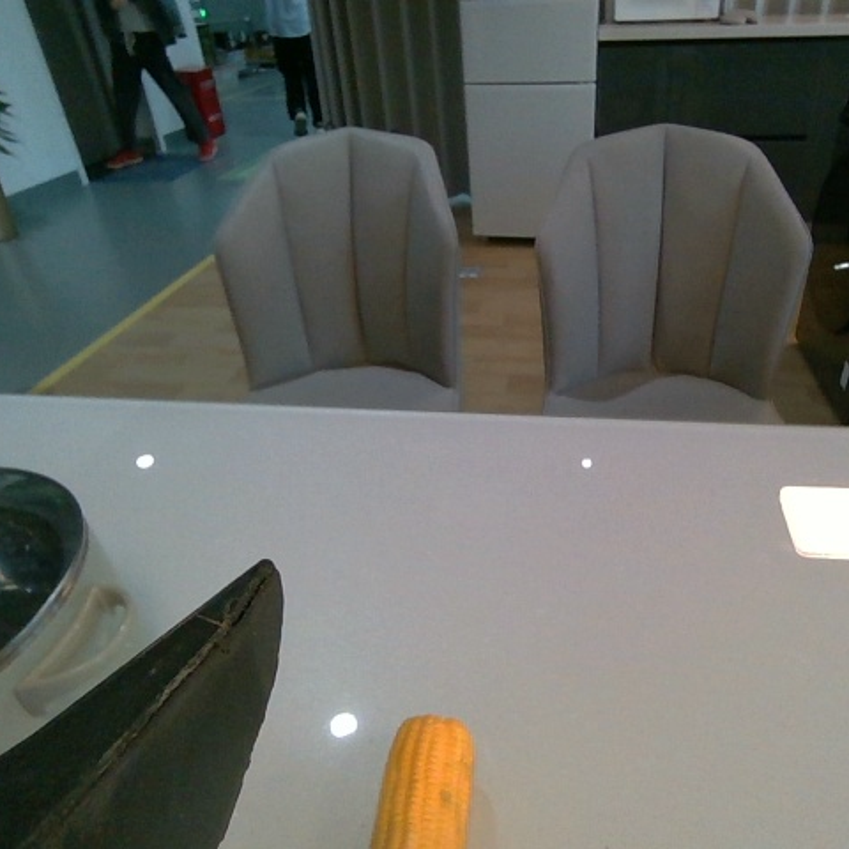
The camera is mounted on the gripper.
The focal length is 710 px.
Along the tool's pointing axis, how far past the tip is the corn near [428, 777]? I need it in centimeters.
16.0cm.
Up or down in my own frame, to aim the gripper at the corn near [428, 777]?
Down.
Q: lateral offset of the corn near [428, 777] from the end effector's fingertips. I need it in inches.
Left 2.1in.
